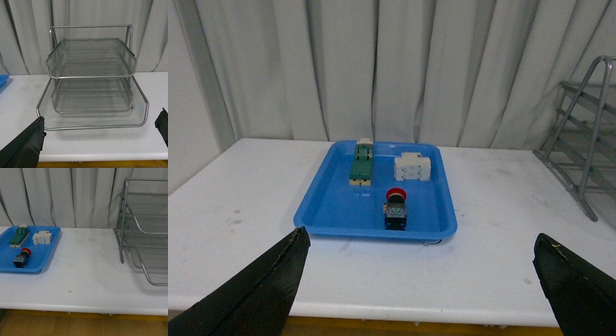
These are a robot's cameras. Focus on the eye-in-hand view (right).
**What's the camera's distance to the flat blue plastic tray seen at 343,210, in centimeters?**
50.9 centimeters.

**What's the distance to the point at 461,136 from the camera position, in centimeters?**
73.0 centimeters.

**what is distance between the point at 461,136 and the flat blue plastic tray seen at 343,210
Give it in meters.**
0.385 meters.

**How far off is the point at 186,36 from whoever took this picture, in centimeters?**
56.4 centimeters.

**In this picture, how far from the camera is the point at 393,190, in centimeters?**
50.6 centimeters.

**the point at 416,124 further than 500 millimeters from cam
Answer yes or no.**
Yes.

